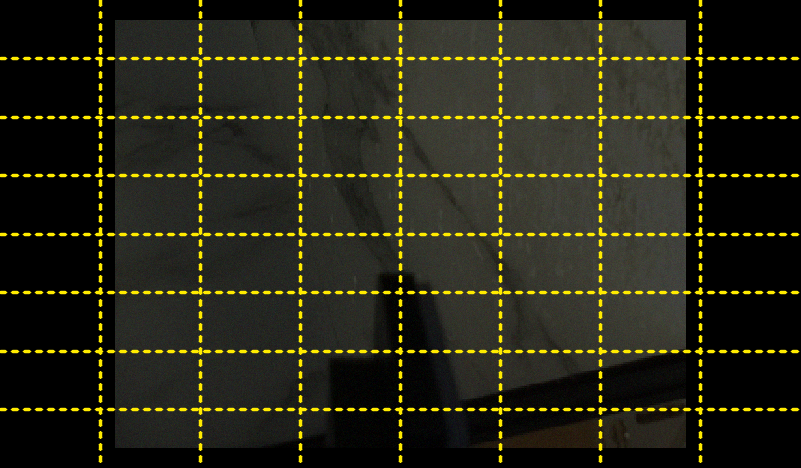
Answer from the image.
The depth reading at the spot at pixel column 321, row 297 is 0.55 metres.
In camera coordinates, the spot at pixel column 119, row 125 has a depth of 0.52 metres.
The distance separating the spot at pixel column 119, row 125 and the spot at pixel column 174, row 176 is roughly 0.04 metres.
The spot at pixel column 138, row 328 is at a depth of 0.55 metres.
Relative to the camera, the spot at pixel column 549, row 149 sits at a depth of 0.54 metres.
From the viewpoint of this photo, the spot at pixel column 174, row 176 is 0.53 metres away.
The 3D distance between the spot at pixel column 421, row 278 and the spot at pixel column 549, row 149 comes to 0.10 metres.
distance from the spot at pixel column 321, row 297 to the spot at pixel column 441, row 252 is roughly 0.07 metres
